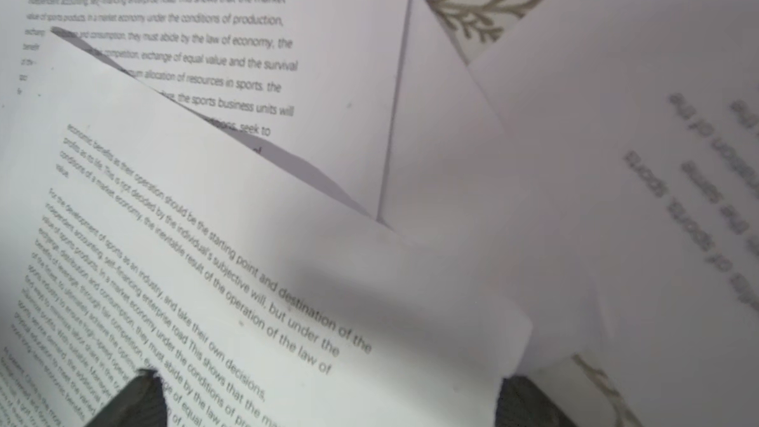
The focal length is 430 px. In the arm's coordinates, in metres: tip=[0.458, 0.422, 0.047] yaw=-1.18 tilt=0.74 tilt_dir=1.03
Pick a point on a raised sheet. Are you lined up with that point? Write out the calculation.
Raised sheet: pixel (254, 290)
Spot straight below the gripper: (363, 371)
Error right in the picture ≈ -0.035 m
Error up in the picture ≈ 0.017 m
Picture right, in the arm's axes = (cos(yaw), sin(yaw)) = (cos(-1.18), sin(-1.18)) = (0.381, -0.925)
Picture up, in the arm's axes = (-sin(yaw), cos(yaw)) = (0.925, 0.381)
Move = error right · picture right + error up · picture up = -0.035 · (0.381, -0.925) + 0.017 · (0.925, 0.381) = (0.002, 0.039) m
Goal = tip + move = (0.458, 0.422) + (0.002, 0.039) = (0.460, 0.461) m
Length of the move = √(0.002² + 0.039²) = 0.039 m
Lined up (within 0.02 m)? 0.039 ≥ 0.02, so no
